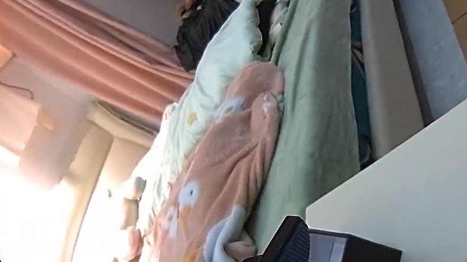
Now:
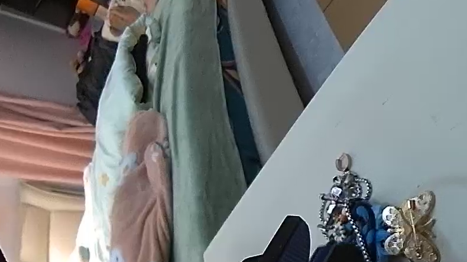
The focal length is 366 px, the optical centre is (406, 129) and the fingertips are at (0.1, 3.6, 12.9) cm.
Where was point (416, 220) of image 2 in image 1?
out of view
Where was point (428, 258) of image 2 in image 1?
out of view
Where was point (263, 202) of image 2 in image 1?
[412, 163]
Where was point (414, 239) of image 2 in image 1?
out of view
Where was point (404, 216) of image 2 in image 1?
out of view
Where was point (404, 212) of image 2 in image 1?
out of view
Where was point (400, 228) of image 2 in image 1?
out of view
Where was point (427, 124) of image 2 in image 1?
out of view
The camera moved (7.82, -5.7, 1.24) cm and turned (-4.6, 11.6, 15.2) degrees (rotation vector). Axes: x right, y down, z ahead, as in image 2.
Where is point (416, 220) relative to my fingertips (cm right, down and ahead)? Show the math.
Same point in image 1: out of view, so can't triangulate
Estimated depth ≈ 19.8 cm
Right of the camera ≈ 0.5 cm
Down from the camera ≈ 5.1 cm
From the fingertips = (right, down, depth) − fingertips = (0.5, 5.1, 19.8) − (0.1, 3.6, 12.9) = (0.4, 1.5, 6.9) cm
Between the fingers? no
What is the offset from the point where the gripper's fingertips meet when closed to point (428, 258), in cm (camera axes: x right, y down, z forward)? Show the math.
Same point in image 1: out of view, so can't triangulate
Estimated depth ≈ 19.3 cm
Right of the camera ≈ 1.2 cm
Down from the camera ≈ 7.1 cm
From the fingertips = (right, down, depth) − fingertips = (1.2, 7.1, 19.3) − (0.1, 3.6, 12.9) = (1.1, 3.5, 6.4) cm
Between the fingers? no
